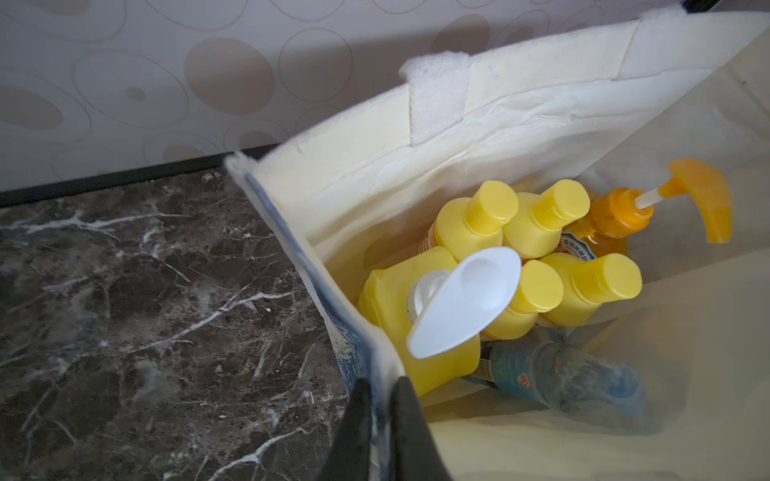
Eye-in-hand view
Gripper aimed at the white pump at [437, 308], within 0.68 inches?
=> no
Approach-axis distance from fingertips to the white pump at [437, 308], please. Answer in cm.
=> 1.7 centimetres
